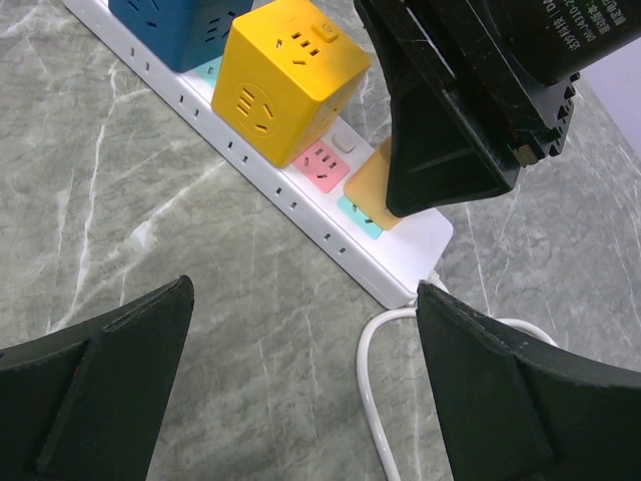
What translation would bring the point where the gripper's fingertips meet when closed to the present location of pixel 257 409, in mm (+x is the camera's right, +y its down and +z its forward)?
(-26, 69, 55)

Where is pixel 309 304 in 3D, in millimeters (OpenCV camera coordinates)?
(-6, 38, 243)

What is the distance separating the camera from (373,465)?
217 mm

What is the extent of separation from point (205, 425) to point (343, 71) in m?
0.191

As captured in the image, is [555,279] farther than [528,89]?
Yes

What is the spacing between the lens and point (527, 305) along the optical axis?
0.332 meters

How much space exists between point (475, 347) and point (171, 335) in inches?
3.69

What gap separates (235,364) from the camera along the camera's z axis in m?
0.208

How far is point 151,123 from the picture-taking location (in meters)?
0.247

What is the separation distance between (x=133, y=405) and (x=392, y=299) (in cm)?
17.6

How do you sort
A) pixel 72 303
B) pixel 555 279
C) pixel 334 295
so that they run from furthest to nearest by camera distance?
pixel 555 279 > pixel 334 295 > pixel 72 303

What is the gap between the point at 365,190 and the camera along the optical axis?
24.0cm

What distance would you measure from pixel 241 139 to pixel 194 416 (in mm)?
155

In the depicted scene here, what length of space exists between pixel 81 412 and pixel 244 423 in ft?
0.425

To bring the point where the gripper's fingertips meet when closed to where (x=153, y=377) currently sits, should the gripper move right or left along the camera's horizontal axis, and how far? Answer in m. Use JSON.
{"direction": "left", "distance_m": 0.043}

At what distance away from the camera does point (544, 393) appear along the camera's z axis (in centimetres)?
6.5

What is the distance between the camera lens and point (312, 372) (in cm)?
22.5

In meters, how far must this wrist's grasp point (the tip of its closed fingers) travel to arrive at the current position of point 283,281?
0.094

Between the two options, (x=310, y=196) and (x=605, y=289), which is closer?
(x=310, y=196)

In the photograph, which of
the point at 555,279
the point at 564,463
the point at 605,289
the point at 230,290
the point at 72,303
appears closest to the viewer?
the point at 564,463

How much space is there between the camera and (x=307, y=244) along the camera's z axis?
0.261m

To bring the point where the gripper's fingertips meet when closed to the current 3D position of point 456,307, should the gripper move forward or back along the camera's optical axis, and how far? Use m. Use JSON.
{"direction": "back", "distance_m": 0.035}

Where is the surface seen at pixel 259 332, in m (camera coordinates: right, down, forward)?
(-0.033, 0.050, 0.222)

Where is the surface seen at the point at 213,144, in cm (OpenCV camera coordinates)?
(-6.9, -6.4, 25.6)

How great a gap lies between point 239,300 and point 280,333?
0.030 metres

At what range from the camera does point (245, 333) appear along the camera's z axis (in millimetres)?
218

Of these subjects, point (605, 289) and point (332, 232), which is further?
point (605, 289)
